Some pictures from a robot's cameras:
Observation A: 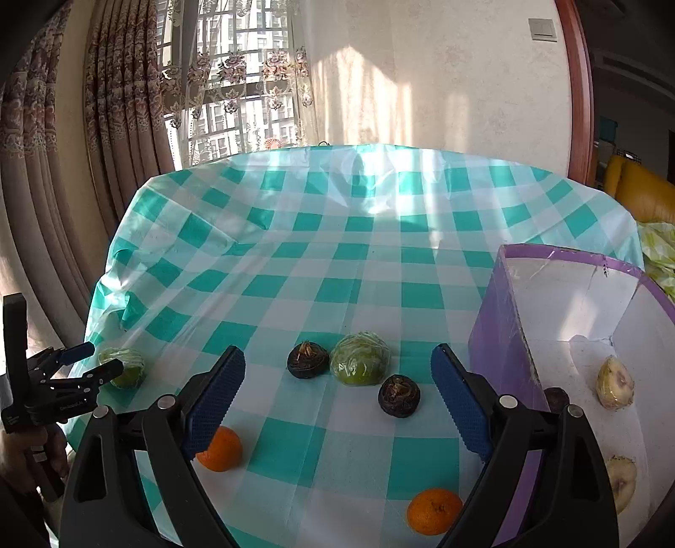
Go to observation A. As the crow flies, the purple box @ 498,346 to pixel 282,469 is 7.4 in.
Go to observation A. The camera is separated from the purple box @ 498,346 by 6.0 in.
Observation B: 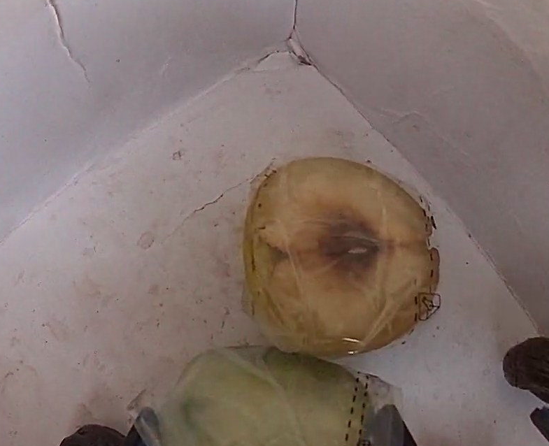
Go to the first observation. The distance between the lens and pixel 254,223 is 21.4 in.
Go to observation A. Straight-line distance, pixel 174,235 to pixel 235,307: 8.7 in.
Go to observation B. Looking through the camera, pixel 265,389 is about 4.3 in away.
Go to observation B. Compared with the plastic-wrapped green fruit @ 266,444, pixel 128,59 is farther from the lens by 1.7 in.
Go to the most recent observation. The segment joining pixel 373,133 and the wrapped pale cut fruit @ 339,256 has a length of 3.0 in.
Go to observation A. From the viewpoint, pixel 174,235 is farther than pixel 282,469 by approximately 10.0 in.
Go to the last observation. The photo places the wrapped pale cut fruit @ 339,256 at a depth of 4.7 in.
